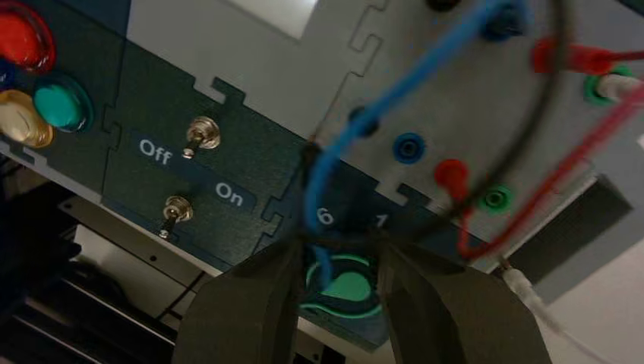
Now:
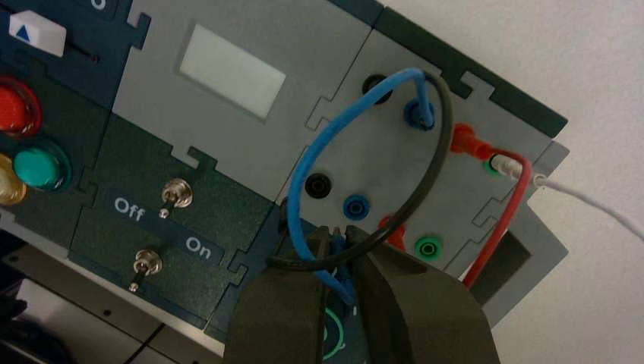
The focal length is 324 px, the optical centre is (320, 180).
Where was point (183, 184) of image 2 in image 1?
[209, 123]
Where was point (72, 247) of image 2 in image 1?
[104, 192]
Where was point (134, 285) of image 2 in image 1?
[164, 232]
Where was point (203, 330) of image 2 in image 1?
hidden
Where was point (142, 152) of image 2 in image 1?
[163, 85]
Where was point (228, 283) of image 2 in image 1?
[261, 232]
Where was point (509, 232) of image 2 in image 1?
[605, 176]
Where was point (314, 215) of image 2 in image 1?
[357, 159]
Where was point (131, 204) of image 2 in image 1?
[156, 146]
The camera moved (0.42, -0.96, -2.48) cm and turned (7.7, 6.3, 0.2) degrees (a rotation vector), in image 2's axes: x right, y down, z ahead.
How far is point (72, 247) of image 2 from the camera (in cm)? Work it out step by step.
Match in image 1: (104, 192)
Lens distortion: small
Corrected for the turn = (104, 192) rotated by (-7.7, -6.3, -0.2) degrees = (44, 240)
Disparity in x = 44 − 72 = -28 px
Pixels from centre = 44 − 320 = -276 px
Depth = (focal length × move right − pixels from centre × move ahead) ÷ disparity = (324 × 0.42 − (-276) × (-2.48)) ÷ (-28) = (136.08 − 684.48) ÷ (-28) = -548.4 ÷ (-28) = 19.6 cm
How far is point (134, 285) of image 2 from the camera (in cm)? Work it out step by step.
Match in image 1: (164, 232)
Lens distortion: small
Corrected for the turn = (164, 232) rotated by (-7.7, -6.3, -0.2) degrees = (112, 284)
Disparity in x = 112 − 134 = -22 px
Pixels from centre = 112 − 320 = -208 px
Depth = (focal length × move right − pixels from centre × move ahead) ÷ disparity = (324 × 0.42 − (-208) × (-2.48)) ÷ (-22) = (136.08 − 515.84) ÷ (-22) = -379.76 ÷ (-22) = 17.3 cm
